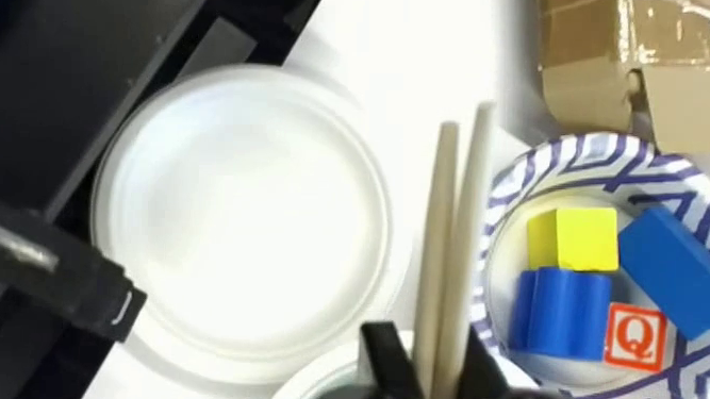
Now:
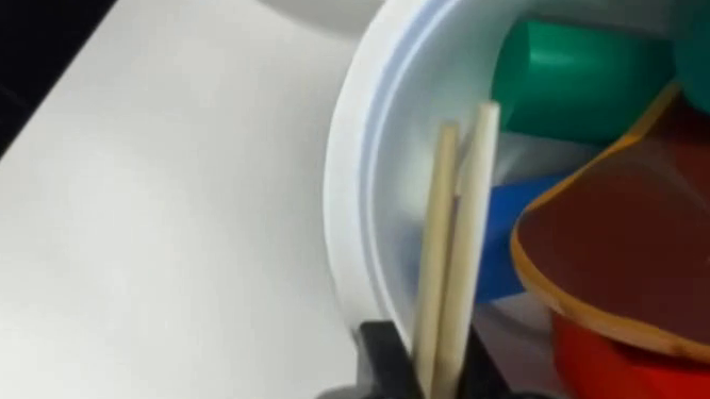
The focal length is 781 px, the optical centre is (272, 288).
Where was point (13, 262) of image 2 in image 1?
out of view
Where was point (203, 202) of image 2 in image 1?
out of view
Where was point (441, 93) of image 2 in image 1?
out of view
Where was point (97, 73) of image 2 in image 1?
out of view
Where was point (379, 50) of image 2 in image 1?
out of view
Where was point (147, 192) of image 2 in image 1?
out of view
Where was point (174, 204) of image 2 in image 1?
out of view
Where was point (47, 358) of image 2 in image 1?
out of view
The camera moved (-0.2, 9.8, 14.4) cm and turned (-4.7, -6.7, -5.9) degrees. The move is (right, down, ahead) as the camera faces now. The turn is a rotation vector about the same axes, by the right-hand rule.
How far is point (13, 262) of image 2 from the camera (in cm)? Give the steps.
In image 1: out of view, so can't triangulate
Depth ≈ 23.6 cm
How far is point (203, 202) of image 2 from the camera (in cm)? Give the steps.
In image 1: out of view, so can't triangulate
Depth ≈ 23.7 cm
